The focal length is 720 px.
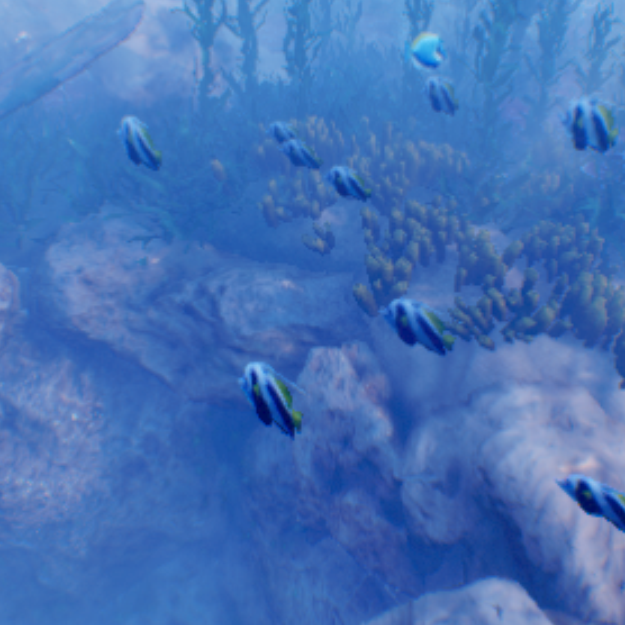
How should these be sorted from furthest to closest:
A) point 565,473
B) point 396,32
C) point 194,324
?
point 396,32, point 194,324, point 565,473

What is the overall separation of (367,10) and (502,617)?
1868 centimetres

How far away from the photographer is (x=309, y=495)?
9.32 meters

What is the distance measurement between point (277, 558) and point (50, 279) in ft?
16.9

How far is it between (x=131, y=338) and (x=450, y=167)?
5616 mm

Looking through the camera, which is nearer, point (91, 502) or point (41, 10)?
point (91, 502)

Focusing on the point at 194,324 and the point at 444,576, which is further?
the point at 194,324

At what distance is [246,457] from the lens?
10963 millimetres

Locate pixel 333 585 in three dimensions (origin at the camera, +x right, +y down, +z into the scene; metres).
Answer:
(0.29, 3.48, 9.69)

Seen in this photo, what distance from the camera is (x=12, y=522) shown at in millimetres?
11004

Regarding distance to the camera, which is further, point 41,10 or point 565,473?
point 41,10

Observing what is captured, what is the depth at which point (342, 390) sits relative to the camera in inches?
353

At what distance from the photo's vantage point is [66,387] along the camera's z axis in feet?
35.7

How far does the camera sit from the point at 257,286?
393 inches

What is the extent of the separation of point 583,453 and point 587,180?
18.0 feet

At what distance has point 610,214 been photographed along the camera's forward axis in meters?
10.2

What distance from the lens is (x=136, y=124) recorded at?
7448mm

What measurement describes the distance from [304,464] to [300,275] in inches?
103

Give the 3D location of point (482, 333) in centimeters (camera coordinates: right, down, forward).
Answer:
(208, 23, 877)

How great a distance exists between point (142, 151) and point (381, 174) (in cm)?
462

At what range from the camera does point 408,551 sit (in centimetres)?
884

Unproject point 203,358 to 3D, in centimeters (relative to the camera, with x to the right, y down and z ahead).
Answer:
(-151, 60, 1023)

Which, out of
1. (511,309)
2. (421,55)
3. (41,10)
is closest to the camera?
(421,55)
